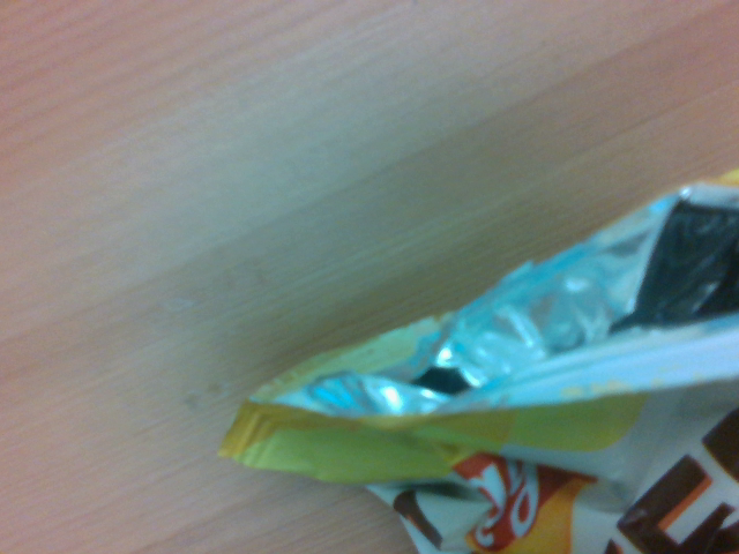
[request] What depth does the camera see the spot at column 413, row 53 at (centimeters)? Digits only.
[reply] 16.7
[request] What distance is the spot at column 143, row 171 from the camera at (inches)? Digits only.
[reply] 6.6
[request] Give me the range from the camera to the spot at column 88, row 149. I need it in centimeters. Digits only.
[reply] 16.7
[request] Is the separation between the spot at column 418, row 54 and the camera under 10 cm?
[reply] No.
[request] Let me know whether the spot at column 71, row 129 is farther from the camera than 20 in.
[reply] No.
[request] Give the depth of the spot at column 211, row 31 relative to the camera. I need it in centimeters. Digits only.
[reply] 16.6
